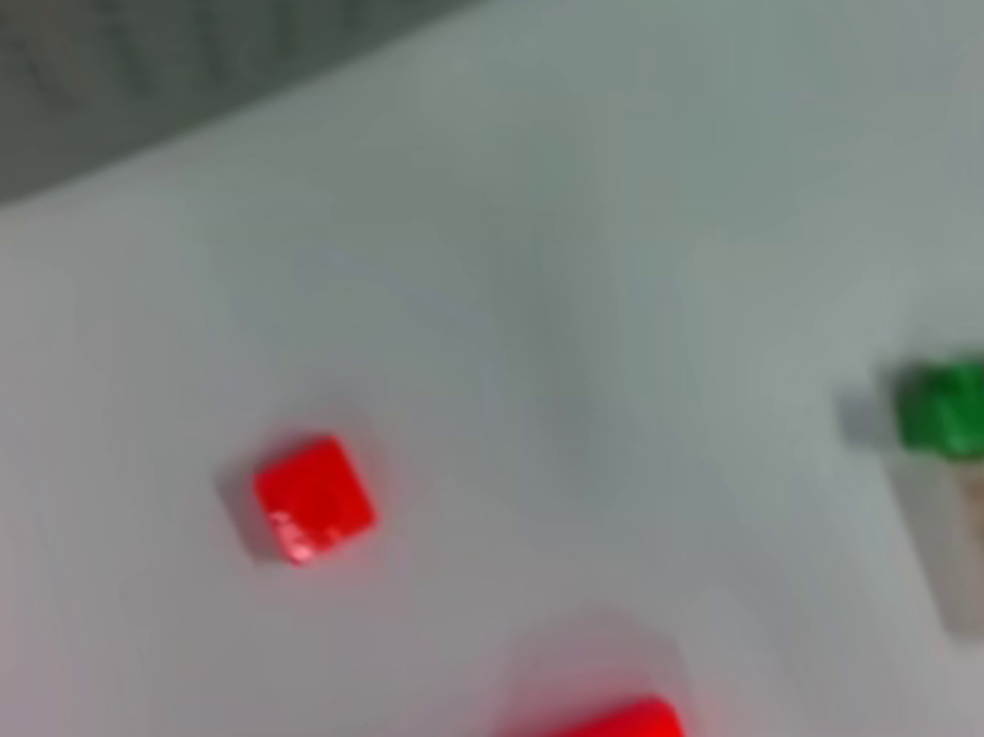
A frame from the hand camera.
**Teleop here, how wide is the small red block at <310, 494> so I can set the jaws?**
15 mm

